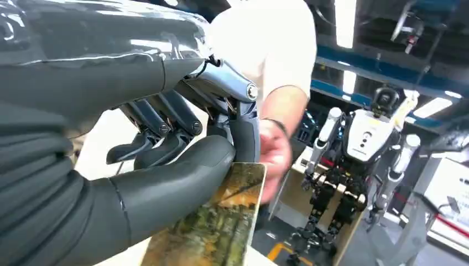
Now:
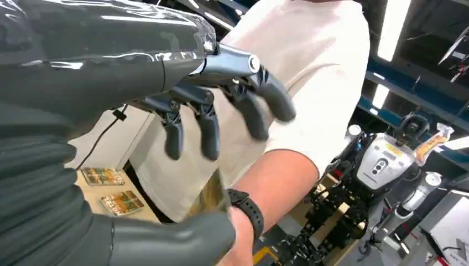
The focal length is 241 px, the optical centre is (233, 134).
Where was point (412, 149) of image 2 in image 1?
[389, 118]
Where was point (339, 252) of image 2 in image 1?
[349, 229]
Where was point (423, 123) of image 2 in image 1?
[393, 93]
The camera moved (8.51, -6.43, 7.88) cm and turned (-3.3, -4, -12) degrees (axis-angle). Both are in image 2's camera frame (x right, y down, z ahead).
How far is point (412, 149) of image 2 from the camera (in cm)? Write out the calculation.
Match in image 1: (389, 118)
Lens distortion: small
Without the rotation = (389, 118) rotated by (3.3, 4, 12) degrees = (416, 139)
Parallax in y = 139 - 149 = -10 px
Pixels from centre = 139 - 134 = 5 px
Depth = (focal length · move down - pixels from centre · move ahead) / parallax = (241 · (-6.43) - 5 · 7.88) / (-10) = (-1549.63 - 39.4) / (-10) = -1589.03 / (-10) = 158.9 cm
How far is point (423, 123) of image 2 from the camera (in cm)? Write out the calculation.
Match in image 1: (393, 93)
Lens distortion: small
Without the rotation = (393, 93) rotated by (3.3, 4, 12) degrees = (427, 114)
Parallax in y = 114 - 123 = -9 px, too small to triangulate
Depth by eye ≈ 163.2 cm
